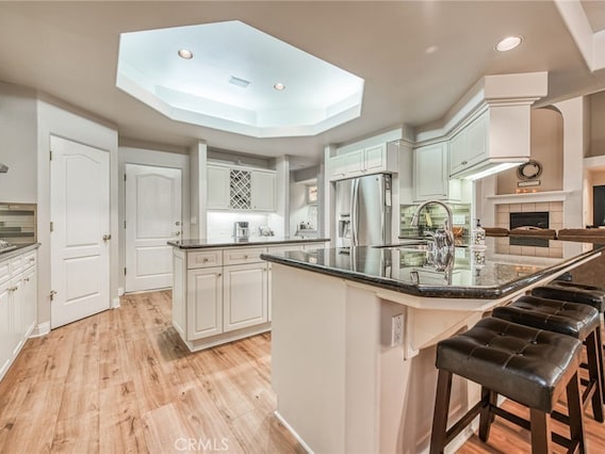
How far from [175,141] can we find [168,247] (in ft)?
5.73

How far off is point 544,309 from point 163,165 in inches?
203

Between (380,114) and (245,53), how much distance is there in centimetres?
167

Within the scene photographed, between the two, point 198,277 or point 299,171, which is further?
point 299,171

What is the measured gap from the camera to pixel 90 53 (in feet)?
7.60

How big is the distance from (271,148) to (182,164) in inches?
61.0

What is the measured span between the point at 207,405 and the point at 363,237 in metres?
2.94

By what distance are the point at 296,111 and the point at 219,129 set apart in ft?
3.91

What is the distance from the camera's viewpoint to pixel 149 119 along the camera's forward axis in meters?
3.75

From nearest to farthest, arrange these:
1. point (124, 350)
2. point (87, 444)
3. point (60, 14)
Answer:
point (87, 444)
point (60, 14)
point (124, 350)

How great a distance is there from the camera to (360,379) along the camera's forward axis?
1.11m

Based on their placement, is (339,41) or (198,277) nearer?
(339,41)

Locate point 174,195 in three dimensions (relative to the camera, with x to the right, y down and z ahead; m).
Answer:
(-2.15, -0.53, 4.93)

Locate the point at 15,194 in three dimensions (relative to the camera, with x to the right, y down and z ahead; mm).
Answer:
(-2721, -310, 2843)

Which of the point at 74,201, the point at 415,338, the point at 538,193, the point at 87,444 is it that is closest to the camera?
the point at 415,338

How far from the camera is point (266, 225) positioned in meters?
6.01

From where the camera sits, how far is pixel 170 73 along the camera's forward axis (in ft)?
11.0

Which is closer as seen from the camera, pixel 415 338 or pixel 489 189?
pixel 415 338

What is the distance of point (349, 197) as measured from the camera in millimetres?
4366

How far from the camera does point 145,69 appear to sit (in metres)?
3.28

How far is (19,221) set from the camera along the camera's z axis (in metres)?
2.89

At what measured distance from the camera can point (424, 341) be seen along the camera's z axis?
3.68 feet

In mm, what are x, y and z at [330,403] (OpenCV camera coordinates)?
(127, 773, 1253)
